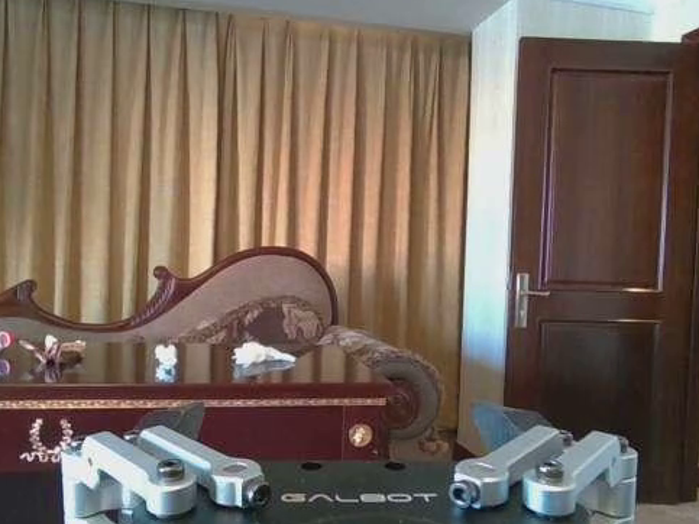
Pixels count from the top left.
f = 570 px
(1) Would you say the table at (217, 436) lies more than 2 feet from where the camera is? True or false?
Solution: True
(2) Which object has the greater depth, the surface at (403, 424) or the surface at (229, 171)?
Solution: The surface at (229, 171)
(3) Looking at this photo, what's the depth of the surface at (67, 25)?
Solution: 9.4 feet
(4) How far is the surface at (191, 107) from where the picture was taken?
Solution: 9.9 feet
(5) Need depth of the surface at (9, 122) from the camera.
Solution: 9.1 feet
